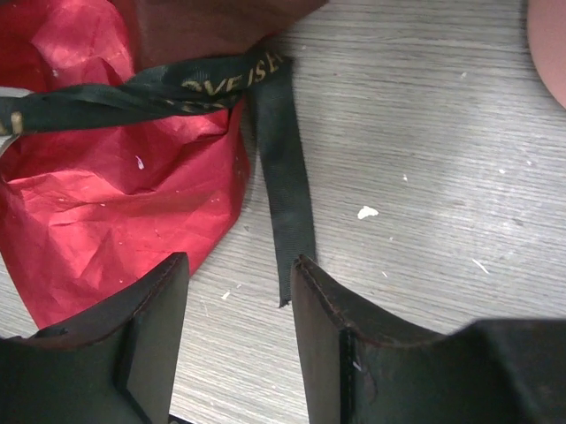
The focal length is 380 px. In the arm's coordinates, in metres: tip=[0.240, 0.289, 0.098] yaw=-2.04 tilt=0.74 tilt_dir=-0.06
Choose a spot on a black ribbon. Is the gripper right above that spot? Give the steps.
Black ribbon: pixel (190, 87)
Going straight down, the gripper lands at: (287, 220)
Error right in the picture ≈ -0.024 m
Error up in the picture ≈ 0.067 m
Picture right, in the arm's axes = (cos(yaw), sin(yaw)) = (cos(-2.04), sin(-2.04)) = (-0.452, -0.892)
Picture up, in the arm's axes = (-sin(yaw), cos(yaw)) = (0.892, -0.452)
Move = error right * picture right + error up * picture up = -0.024 * (-0.452, -0.892) + 0.067 * (0.892, -0.452) = (0.071, -0.009) m
New position = tip + move = (0.240, 0.289) + (0.071, -0.009) = (0.311, 0.280) m
Distance to move = sqrt(0.071^2 + (-0.009)^2) = 0.072 m
Lined up (within 0.02 m)? 0.072 >= 0.02, so no
